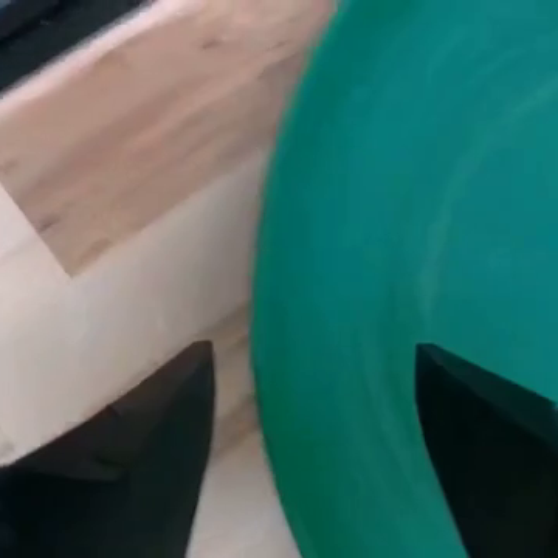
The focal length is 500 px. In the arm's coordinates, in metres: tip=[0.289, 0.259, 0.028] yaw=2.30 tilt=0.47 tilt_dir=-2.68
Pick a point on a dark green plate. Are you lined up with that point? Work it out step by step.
Dark green plate: pixel (513, 202)
Going straight down, the gripper lands at: (299, 361)
Error right in the image: about 0.062 m
Error up in the image: about 0.044 m
Image right, in the arm's axes = (cos(yaw), sin(yaw)) = (cos(2.30), sin(2.30)) = (-0.666, 0.746)
Image up, in the arm's axes = (-sin(yaw), cos(yaw)) = (-0.746, -0.666)
Move = error right * image right + error up * image up = 0.062 * (-0.666, 0.746) + 0.044 * (-0.746, -0.666) = (-0.074, 0.017) m
New position = tip + move = (0.289, 0.259) + (-0.074, 0.017) = (0.215, 0.276) m
Length of the move = sqrt((-0.074)^2 + 0.017^2) = 0.076 m
Lined up (within 0.02 m)? 0.076 >= 0.02, so no
